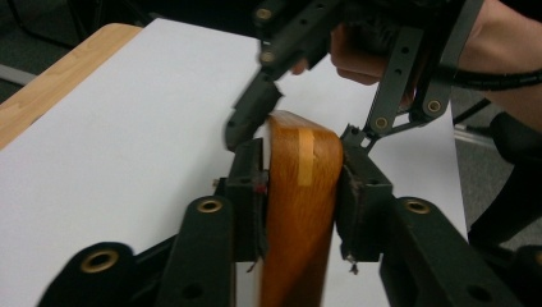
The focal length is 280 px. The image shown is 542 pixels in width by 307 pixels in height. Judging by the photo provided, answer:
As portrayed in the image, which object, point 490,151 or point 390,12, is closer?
point 390,12

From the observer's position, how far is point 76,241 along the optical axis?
25.1 cm

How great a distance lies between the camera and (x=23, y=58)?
1429mm

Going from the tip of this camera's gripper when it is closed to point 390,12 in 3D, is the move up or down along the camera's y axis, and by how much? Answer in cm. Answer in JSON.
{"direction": "up", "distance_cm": 7.4}

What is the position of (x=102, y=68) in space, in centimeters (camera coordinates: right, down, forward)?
(-24.5, -12.4, 40.1)

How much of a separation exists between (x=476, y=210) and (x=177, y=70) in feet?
3.683

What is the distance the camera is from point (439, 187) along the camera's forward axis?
1.014 ft

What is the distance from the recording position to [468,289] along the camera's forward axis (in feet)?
0.157

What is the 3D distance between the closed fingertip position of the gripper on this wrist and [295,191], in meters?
0.030

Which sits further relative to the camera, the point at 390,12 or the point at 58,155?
the point at 58,155

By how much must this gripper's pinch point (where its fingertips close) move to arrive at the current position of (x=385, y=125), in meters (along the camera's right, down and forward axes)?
(0.041, -0.020, 0.008)

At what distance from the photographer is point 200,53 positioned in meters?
0.437

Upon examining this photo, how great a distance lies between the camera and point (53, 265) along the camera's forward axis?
0.238m

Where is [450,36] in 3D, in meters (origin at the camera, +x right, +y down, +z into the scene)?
(0.077, -0.051, 0.119)

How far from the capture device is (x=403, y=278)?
0.220 ft

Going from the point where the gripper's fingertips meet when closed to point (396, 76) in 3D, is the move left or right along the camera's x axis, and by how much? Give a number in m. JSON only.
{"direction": "right", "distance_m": 0.047}

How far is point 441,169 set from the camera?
324 mm

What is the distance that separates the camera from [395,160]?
330 millimetres

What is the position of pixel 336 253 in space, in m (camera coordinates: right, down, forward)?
(0.061, 0.093, 0.259)

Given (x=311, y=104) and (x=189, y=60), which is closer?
(x=311, y=104)

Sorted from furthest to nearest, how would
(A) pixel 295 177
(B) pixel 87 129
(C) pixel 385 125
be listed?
(B) pixel 87 129
(C) pixel 385 125
(A) pixel 295 177

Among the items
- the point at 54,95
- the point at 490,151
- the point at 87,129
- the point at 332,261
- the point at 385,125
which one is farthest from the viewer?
the point at 490,151

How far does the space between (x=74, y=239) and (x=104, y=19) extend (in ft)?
4.629

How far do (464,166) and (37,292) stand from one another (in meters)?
1.327

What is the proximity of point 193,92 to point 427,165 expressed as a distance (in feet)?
1.023

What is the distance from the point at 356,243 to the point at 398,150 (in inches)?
11.58

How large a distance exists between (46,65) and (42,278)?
1.610 meters
